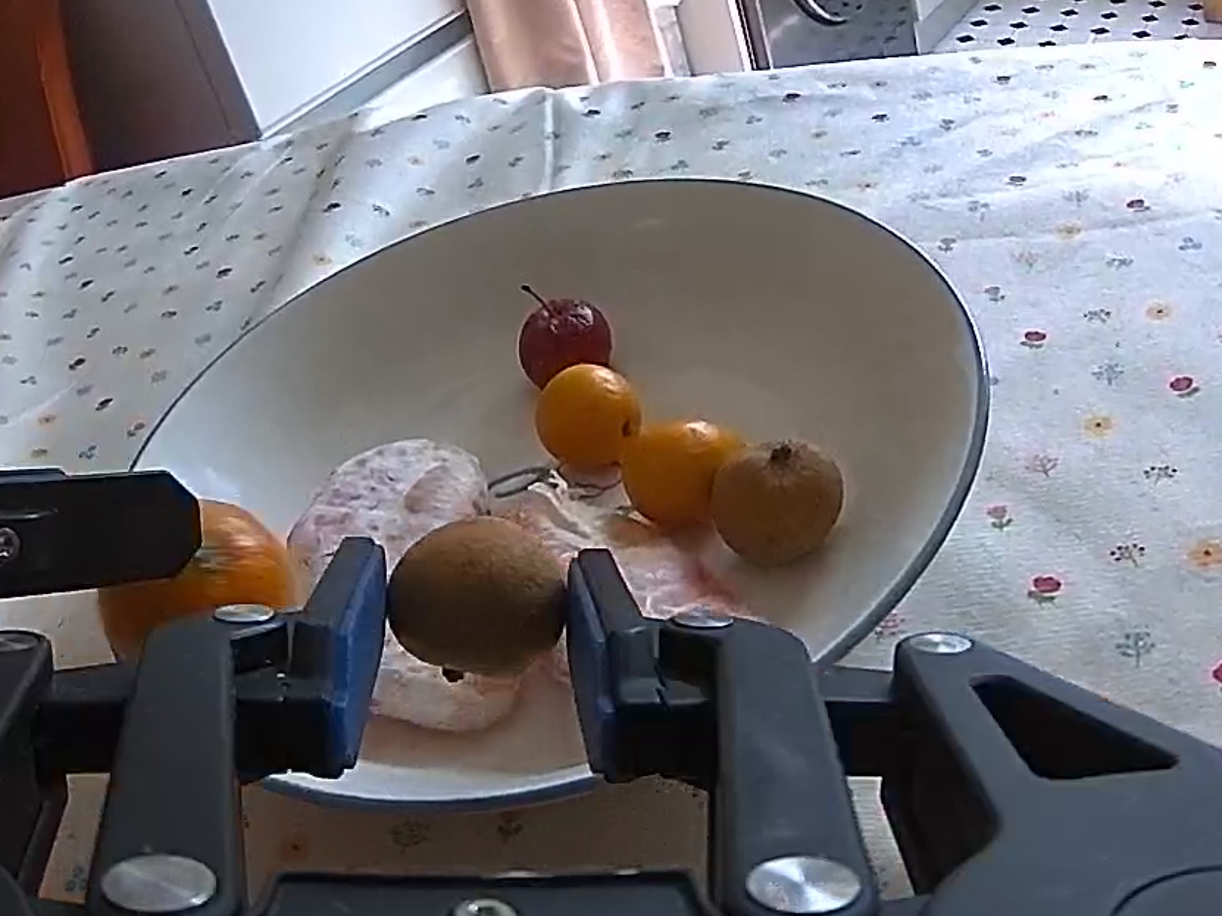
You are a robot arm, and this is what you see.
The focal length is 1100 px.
- If you stuck a marker halfway between the red cherry-like fruit seen at (569,333) and the brown round fruit seen at (783,491), which side of the marker would the brown round fruit seen at (783,491) be on, right or left?
- Right.
- Hauling the brown round fruit seen at (783,491) over to the red cherry-like fruit seen at (569,333), which side of the brown round fruit seen at (783,491) is the leading side, left or right?
- Left.
